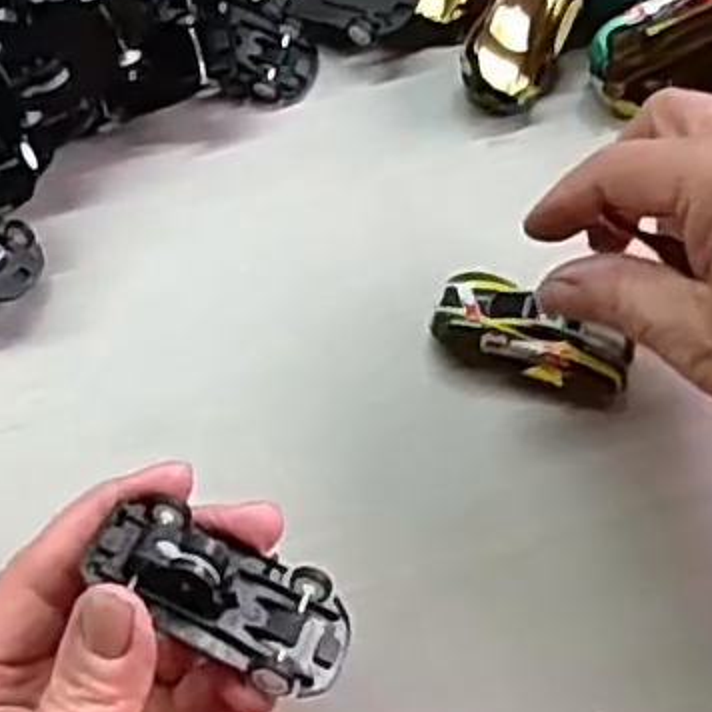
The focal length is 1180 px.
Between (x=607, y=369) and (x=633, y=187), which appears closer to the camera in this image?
(x=633, y=187)

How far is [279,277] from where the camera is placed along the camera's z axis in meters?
0.39

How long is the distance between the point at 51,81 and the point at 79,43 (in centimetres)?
1.6

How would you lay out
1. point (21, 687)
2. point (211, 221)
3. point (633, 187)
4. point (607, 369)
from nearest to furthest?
point (21, 687), point (633, 187), point (607, 369), point (211, 221)

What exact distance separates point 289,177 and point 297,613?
6.74 inches

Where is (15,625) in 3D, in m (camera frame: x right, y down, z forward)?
(-0.081, 0.064, 0.286)

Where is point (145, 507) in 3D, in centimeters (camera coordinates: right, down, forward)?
(-5.2, 3.7, 29.3)

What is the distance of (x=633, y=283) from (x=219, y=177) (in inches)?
6.05

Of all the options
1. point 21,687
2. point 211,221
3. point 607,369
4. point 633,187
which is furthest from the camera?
point 211,221

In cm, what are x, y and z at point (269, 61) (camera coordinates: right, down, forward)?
(-3.1, -10.7, 41.8)

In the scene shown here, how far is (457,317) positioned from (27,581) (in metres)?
0.15

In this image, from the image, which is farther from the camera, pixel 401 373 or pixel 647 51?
pixel 647 51

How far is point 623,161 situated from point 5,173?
0.19 meters

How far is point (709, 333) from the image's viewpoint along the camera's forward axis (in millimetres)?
300

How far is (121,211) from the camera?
39.7 centimetres

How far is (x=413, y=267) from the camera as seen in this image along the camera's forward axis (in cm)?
38.5

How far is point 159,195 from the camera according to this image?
1.315ft

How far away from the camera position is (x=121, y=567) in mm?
281

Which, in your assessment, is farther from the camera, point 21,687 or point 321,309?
point 321,309

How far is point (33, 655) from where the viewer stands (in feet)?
0.93

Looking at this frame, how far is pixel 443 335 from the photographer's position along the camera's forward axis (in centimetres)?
37.2

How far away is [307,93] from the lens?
1.392ft

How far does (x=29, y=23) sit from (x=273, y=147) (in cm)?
9.4
